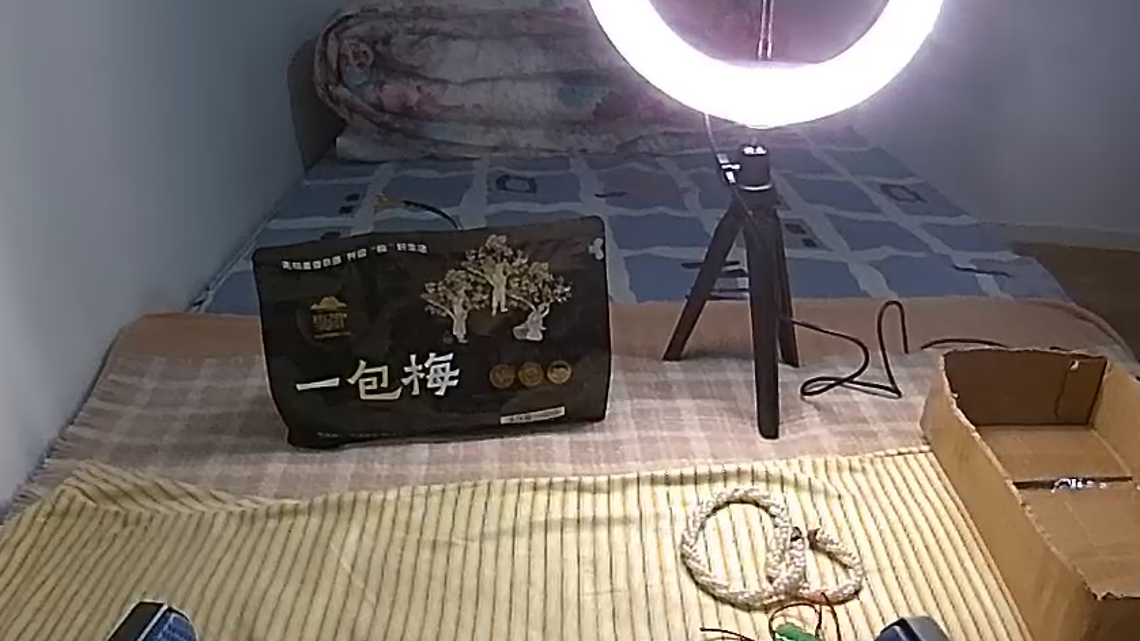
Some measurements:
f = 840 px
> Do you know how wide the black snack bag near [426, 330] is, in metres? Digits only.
0.140
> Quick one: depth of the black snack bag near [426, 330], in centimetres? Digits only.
55.9
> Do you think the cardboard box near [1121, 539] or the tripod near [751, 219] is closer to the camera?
cardboard box
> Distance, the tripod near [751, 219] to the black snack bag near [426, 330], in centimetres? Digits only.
23.9
